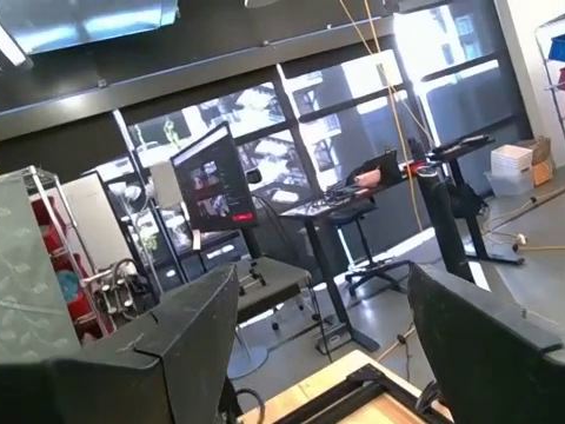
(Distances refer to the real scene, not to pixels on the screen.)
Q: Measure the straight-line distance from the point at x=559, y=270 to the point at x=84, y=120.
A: My estimate is 12.3 ft.
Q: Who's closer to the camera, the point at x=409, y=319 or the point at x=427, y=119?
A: The point at x=409, y=319 is closer to the camera.
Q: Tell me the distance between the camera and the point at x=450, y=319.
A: Close to 0.3 ft.
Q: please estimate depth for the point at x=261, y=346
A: Looks like 9.9 ft.
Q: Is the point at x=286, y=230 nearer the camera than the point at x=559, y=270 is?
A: no
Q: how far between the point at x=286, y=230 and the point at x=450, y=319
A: Around 10.8 ft.
